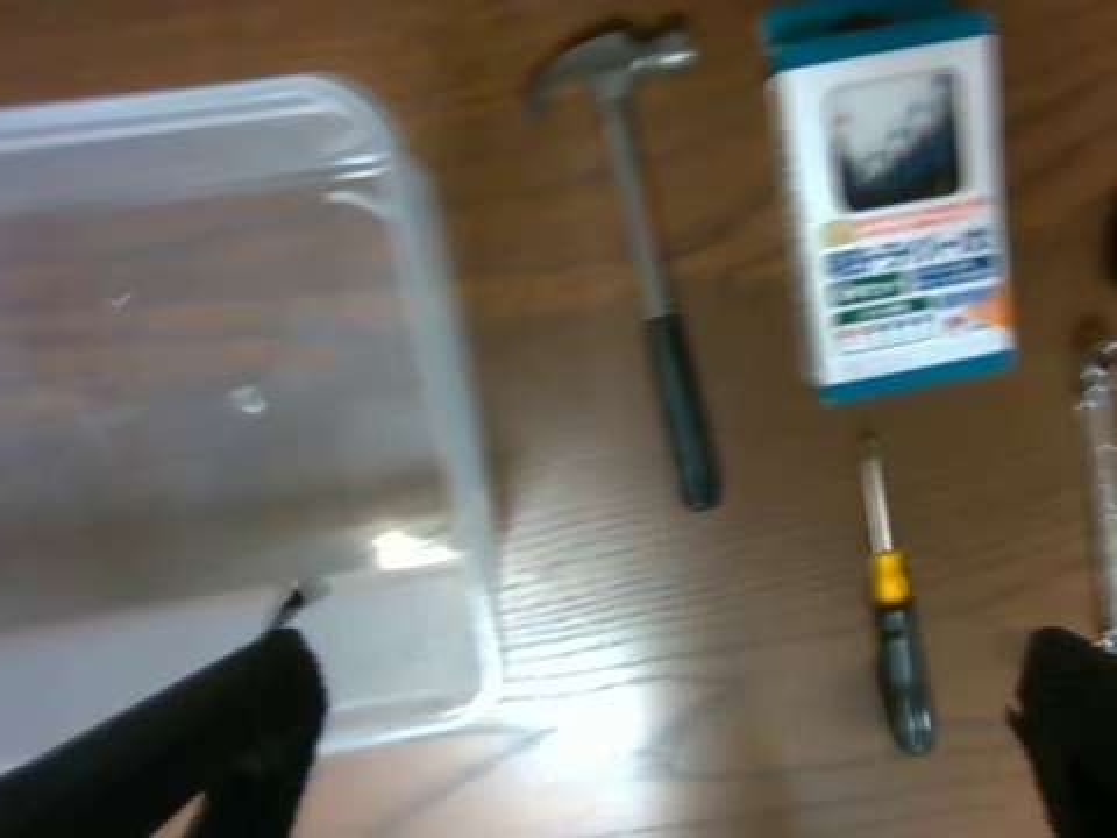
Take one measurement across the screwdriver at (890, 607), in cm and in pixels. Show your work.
Actual size ≈ 13.5 cm
Opposite edges: (863, 456), (916, 752)
Size in pixels = √((916 - 863)² + (752 - 456)²) = 301 px
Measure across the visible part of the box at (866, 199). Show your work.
Actual size ≈ 8.0 cm
Opposite edges: (788, 205), (1004, 189)
Size in pixels = √((1004 - 788)² + (205 - 189)²) = 217 px
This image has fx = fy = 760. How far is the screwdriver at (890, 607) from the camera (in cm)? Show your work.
Distance from the camera = focal length × actual size / size in pixels = 760 × 13.5 / 301 = 34.1 cm
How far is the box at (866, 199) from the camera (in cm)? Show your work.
Distance from the camera = focal length × actual size / size in pixels = 760 × 8.0 / 217 = 28.0 cm
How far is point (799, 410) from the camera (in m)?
0.315
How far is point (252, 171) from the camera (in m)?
0.276
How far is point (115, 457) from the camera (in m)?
0.295
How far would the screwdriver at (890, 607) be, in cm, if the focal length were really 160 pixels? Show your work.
Distance from the camera = focal length × actual size / size in pixels = 160 × 13.5 / 301 = 7.2 cm
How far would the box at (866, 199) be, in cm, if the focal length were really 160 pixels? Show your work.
Distance from the camera = focal length × actual size / size in pixels = 160 × 8.0 / 217 = 5.9 cm
